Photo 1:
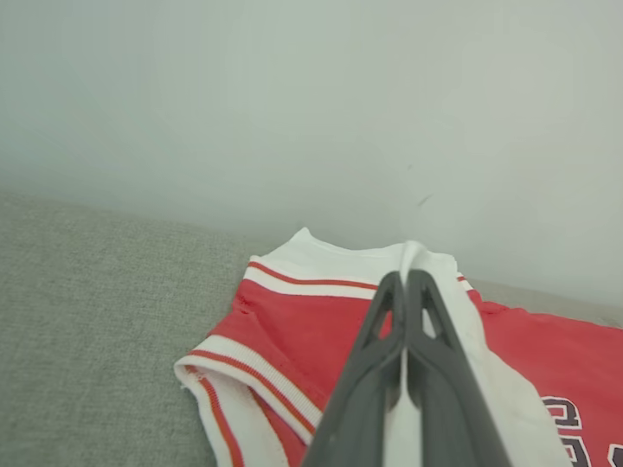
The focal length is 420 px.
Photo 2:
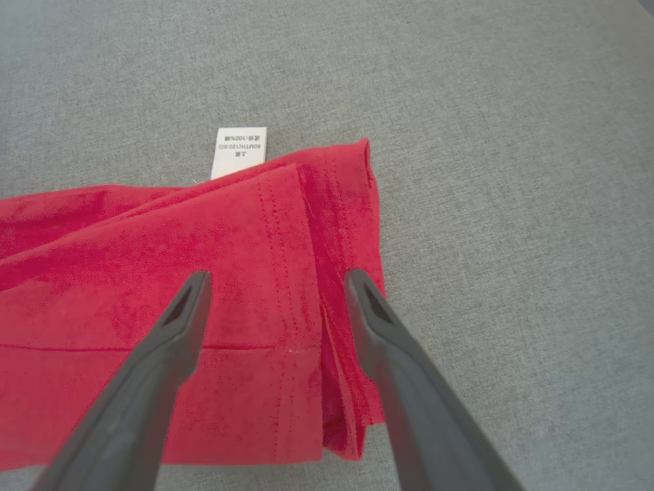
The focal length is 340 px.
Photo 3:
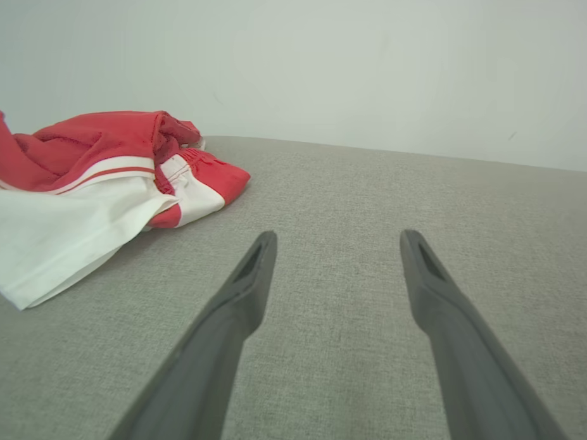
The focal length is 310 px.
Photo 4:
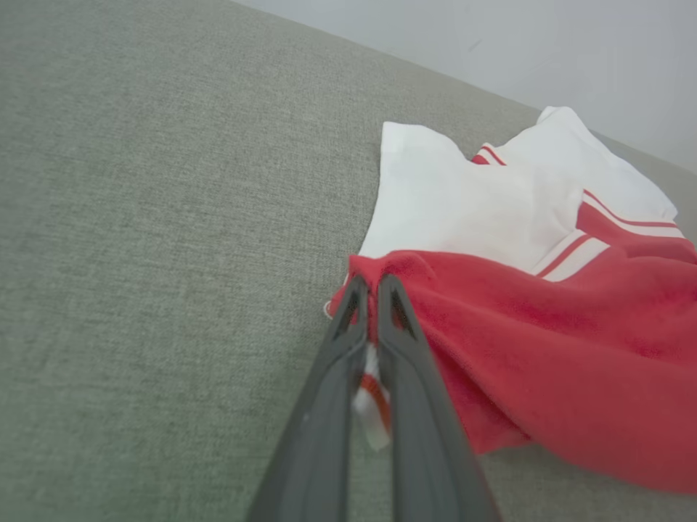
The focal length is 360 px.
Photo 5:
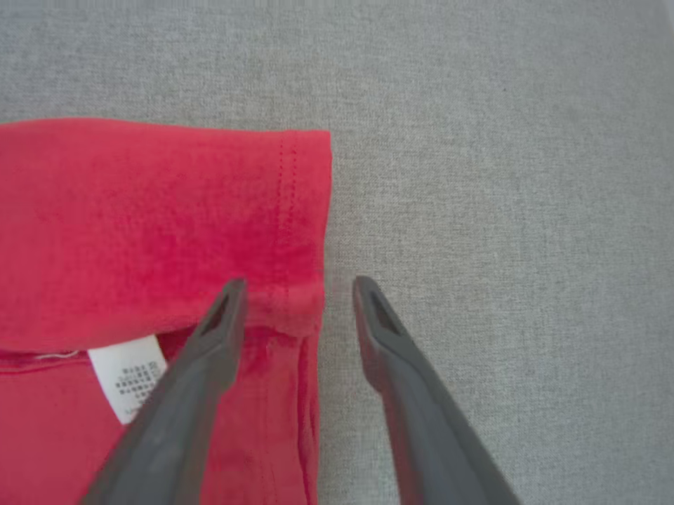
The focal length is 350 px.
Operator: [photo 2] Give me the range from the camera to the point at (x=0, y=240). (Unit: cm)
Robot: 14.4 cm.
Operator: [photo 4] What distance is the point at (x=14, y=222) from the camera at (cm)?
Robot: 12.5 cm.
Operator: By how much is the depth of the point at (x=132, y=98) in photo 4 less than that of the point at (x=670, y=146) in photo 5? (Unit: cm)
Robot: 3.1 cm.
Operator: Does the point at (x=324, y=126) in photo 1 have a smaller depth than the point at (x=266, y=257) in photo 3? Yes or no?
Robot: No.
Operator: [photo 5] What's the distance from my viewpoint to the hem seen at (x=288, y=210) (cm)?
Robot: 13.0 cm.
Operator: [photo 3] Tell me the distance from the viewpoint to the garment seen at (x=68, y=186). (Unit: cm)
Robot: 25.9 cm.
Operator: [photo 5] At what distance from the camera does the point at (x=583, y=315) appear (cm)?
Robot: 16.7 cm.
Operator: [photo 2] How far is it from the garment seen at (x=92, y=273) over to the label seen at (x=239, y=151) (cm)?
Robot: 9.0 cm.
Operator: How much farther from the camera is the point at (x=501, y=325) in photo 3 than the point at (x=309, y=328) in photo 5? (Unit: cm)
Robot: 5.1 cm.
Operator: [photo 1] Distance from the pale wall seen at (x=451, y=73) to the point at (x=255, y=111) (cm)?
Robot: 18.4 cm.
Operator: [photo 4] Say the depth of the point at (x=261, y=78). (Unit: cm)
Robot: 21.8 cm.
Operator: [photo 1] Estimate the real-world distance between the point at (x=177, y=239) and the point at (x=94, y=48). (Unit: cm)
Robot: 18.9 cm.
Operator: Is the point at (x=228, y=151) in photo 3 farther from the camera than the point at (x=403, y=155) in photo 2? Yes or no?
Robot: Yes.
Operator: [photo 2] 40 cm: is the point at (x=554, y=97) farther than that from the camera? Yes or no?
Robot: No.
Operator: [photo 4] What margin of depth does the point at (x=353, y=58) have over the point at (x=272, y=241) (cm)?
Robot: 13.9 cm.
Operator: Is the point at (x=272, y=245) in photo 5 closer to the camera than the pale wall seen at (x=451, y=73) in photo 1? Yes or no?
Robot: Yes.
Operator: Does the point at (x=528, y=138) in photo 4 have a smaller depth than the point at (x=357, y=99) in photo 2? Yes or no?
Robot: No.
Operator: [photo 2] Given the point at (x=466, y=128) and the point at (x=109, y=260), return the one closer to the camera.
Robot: The point at (x=109, y=260).
